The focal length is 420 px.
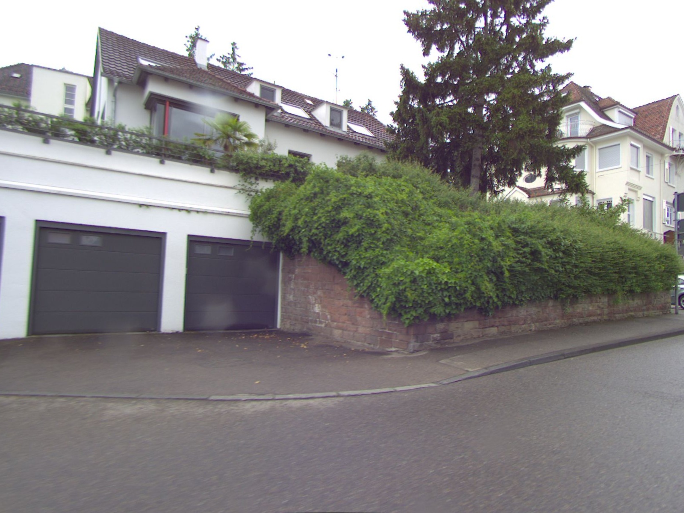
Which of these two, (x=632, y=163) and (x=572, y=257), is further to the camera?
(x=632, y=163)

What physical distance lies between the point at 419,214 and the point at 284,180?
145 inches

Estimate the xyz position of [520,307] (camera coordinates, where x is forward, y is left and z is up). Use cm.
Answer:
(926, -389, -107)

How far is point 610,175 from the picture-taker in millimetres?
29281

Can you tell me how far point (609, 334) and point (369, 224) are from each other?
215 inches

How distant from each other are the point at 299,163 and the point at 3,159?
7020 millimetres

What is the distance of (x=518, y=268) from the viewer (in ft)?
28.7

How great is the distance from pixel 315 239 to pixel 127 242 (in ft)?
15.3

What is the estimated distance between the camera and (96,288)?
31.4 feet

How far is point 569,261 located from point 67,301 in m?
11.4

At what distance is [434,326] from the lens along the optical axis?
307 inches

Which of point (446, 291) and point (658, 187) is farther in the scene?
point (658, 187)

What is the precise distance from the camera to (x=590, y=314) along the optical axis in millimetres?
10965

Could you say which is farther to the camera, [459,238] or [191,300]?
[191,300]

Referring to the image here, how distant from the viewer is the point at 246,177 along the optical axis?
11827mm

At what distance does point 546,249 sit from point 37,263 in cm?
1089

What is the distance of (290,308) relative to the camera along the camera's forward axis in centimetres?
1127

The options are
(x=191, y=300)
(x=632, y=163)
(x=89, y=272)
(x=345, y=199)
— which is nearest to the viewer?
(x=345, y=199)

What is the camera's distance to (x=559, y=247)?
9.52m

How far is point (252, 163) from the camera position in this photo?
11.7 m

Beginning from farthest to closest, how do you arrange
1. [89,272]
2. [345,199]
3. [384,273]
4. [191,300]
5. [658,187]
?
1. [658,187]
2. [191,300]
3. [89,272]
4. [345,199]
5. [384,273]

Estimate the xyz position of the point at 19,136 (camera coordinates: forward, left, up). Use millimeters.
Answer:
(8986, 6931, 2485)

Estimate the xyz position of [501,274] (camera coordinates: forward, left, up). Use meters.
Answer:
(8.35, -3.14, -0.34)
